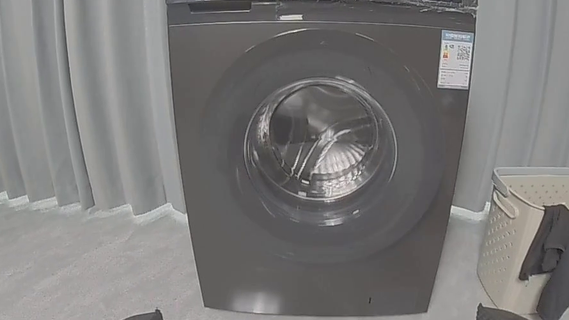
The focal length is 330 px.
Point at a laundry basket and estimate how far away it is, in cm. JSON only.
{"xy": [502, 239], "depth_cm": 79.2}
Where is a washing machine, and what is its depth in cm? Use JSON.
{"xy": [323, 72], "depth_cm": 59.0}
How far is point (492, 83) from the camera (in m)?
1.129
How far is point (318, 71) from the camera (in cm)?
59.0
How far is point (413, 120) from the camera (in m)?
0.590
